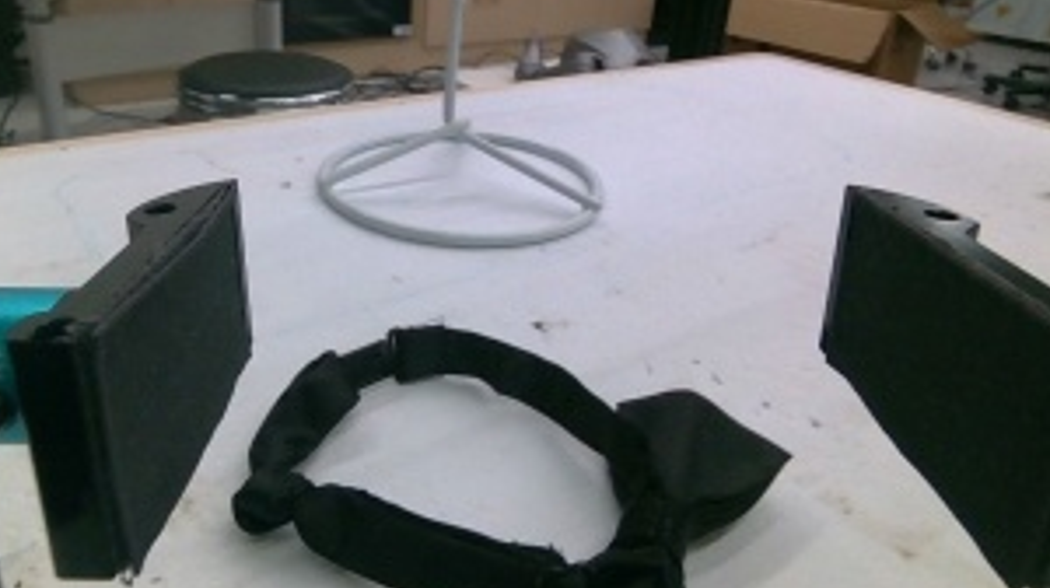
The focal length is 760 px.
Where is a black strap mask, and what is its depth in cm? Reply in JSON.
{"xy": [691, 463], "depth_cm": 17.9}
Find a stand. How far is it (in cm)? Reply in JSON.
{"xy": [397, 232], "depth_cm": 31.6}
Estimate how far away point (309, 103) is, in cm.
130.2
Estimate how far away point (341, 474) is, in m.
0.191
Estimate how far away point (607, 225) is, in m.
0.342
